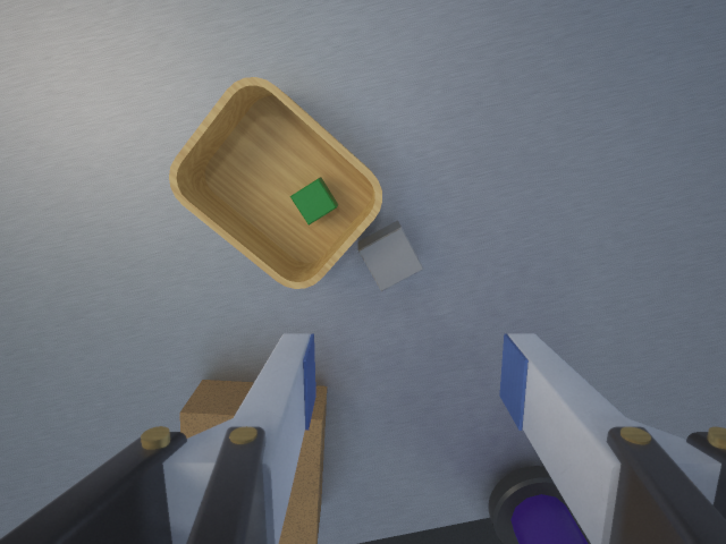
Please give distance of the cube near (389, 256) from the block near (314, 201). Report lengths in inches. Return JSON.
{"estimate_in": 2.9}
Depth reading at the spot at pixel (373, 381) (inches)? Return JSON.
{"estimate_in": 17.1}
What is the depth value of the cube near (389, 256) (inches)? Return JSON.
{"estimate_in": 14.4}
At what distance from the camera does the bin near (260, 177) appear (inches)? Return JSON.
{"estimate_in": 15.2}
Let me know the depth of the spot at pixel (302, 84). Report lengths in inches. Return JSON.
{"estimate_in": 14.6}
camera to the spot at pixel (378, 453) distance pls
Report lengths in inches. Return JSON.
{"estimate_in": 17.9}
